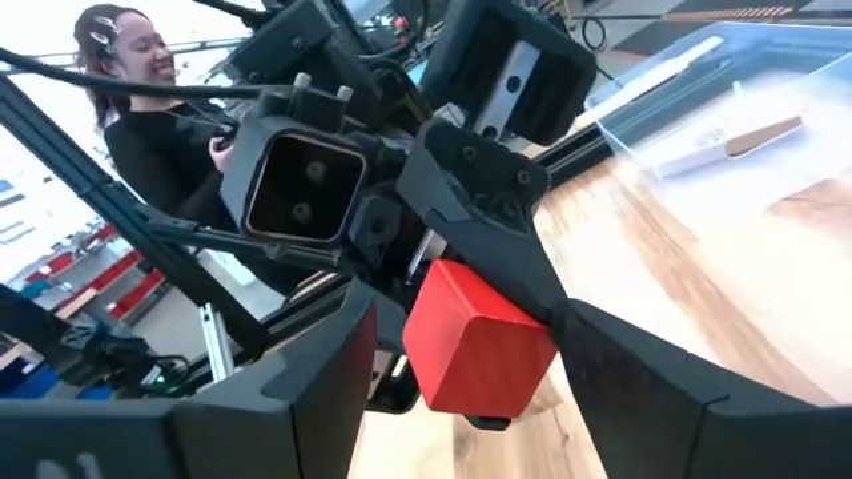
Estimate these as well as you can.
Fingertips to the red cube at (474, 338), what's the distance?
~0.7 cm.

